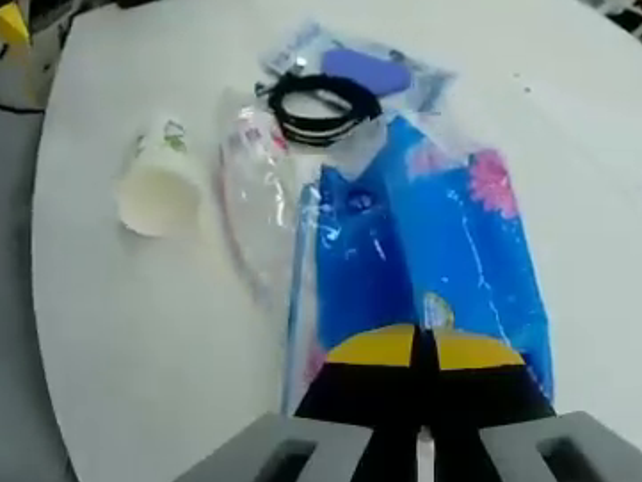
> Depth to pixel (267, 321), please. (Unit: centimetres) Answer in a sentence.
From the lens, pixel (267, 321) is about 26 cm away.
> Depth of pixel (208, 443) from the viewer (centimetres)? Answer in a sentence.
Measured from the camera, pixel (208, 443) is 21 cm away.
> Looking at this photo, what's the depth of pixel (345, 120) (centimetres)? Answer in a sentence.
The z-distance from the camera to pixel (345, 120) is 33 cm.
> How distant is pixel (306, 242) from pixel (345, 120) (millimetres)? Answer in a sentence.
As the crow flies, pixel (345, 120) to pixel (306, 242) is 190 mm.
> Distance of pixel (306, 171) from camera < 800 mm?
Yes.
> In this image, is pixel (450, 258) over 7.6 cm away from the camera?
Yes.
